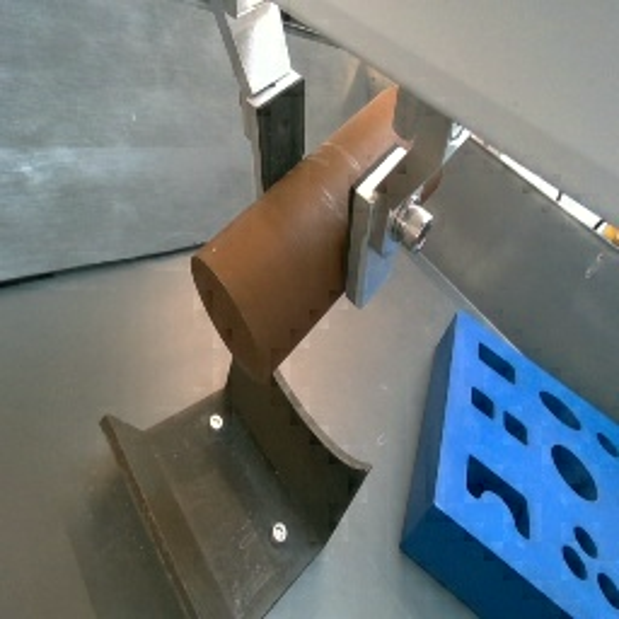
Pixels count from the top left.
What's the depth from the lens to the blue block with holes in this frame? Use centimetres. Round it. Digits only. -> 29
